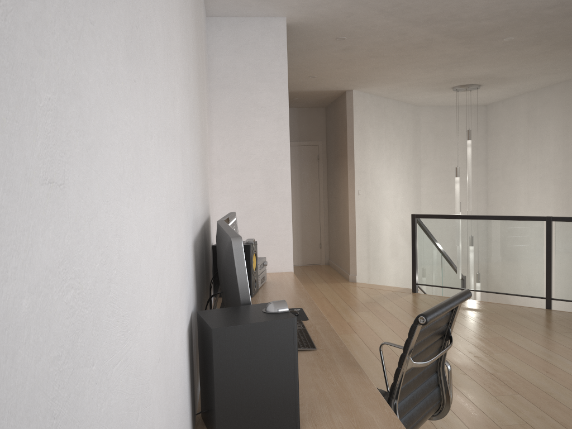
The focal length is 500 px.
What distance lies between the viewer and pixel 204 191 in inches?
96.5

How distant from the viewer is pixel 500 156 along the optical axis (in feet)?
27.5

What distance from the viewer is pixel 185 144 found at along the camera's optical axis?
1488 mm

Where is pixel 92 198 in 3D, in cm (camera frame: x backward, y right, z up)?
(-46, -18, 1)

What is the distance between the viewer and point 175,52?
1.29 meters

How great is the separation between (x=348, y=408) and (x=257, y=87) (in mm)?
2758

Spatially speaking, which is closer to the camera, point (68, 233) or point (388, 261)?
point (68, 233)

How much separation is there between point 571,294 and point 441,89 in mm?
3294

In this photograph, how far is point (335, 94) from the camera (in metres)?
7.16

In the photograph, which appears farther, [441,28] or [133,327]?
[441,28]

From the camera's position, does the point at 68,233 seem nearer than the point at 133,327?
Yes

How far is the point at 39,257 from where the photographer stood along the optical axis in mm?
328

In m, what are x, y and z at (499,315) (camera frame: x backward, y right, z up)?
(-5.14, 2.21, -1.05)

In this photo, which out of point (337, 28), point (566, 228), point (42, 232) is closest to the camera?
point (42, 232)

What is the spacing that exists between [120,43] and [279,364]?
1.00 m

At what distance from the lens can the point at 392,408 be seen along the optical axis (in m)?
1.75

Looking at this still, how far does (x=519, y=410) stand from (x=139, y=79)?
3.19m

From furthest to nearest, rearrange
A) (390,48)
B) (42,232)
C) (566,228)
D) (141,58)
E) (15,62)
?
(566,228) > (390,48) > (141,58) > (42,232) > (15,62)

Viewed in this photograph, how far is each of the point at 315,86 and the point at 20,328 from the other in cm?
650

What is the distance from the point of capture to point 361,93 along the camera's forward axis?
7.04 metres

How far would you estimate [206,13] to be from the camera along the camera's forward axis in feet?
11.9

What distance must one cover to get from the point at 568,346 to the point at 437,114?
5.33 metres

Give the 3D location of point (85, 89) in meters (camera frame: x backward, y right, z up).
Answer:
(-0.45, -0.18, 0.11)
